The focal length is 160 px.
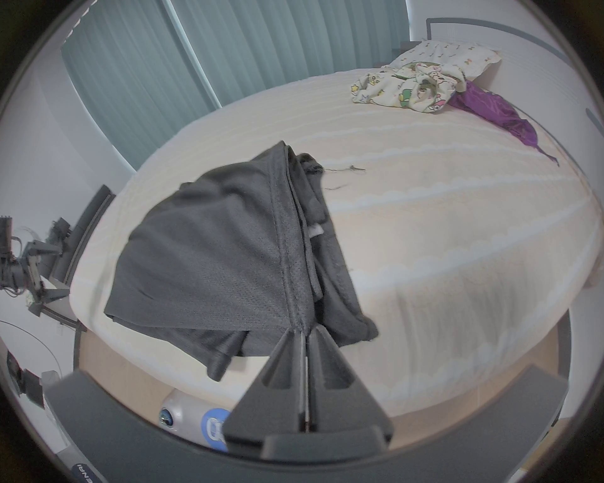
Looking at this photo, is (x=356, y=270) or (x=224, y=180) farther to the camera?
(x=224, y=180)

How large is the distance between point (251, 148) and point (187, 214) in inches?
7.53

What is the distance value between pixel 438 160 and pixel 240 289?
0.255m

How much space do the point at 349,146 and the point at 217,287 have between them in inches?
8.95

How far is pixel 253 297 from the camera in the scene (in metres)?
0.101

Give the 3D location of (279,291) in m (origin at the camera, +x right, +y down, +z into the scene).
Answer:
(-0.014, 0.032, 0.101)

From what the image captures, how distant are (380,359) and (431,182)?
17.3 cm

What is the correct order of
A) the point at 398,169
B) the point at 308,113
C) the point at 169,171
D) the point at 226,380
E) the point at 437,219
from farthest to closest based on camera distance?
1. the point at 169,171
2. the point at 308,113
3. the point at 398,169
4. the point at 437,219
5. the point at 226,380

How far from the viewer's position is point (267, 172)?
0.148m

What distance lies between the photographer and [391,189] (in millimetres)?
146

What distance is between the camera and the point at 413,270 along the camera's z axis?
10.2 centimetres

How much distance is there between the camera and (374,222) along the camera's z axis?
0.430ft

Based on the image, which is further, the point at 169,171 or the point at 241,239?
the point at 169,171

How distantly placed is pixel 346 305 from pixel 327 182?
0.421ft

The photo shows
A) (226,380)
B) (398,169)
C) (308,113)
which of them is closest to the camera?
(226,380)

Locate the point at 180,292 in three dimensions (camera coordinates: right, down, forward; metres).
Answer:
(-0.104, 0.044, 0.117)

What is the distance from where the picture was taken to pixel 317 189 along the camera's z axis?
0.167 m

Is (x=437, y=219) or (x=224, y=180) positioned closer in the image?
(x=437, y=219)

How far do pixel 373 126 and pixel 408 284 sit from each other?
0.255m

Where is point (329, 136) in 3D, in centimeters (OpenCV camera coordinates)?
(4.3, -16.6, 22.7)

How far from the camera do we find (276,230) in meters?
0.120

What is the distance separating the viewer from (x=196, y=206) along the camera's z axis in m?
0.154

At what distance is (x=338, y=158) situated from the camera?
19.0 centimetres
